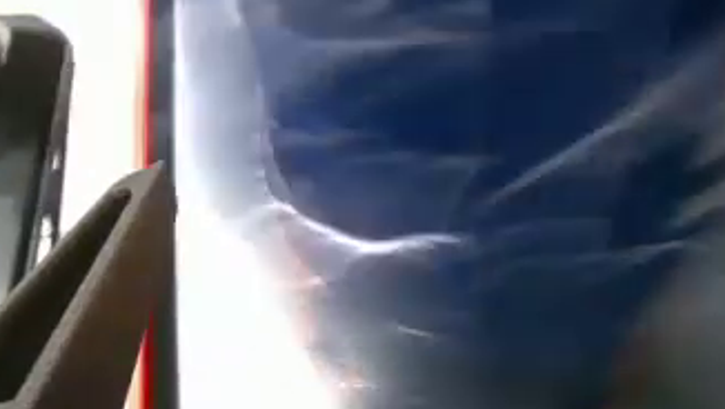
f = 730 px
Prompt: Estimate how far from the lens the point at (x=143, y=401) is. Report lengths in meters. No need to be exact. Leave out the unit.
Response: 0.18

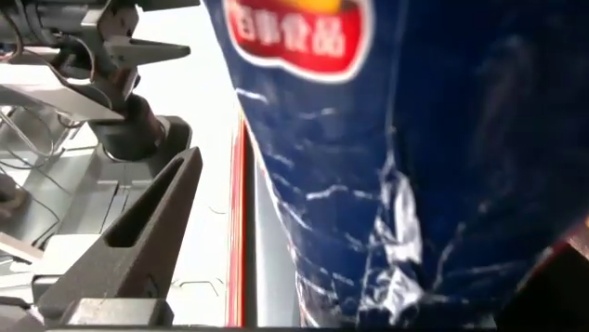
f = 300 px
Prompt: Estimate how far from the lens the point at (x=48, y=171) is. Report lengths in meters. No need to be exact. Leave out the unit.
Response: 1.41

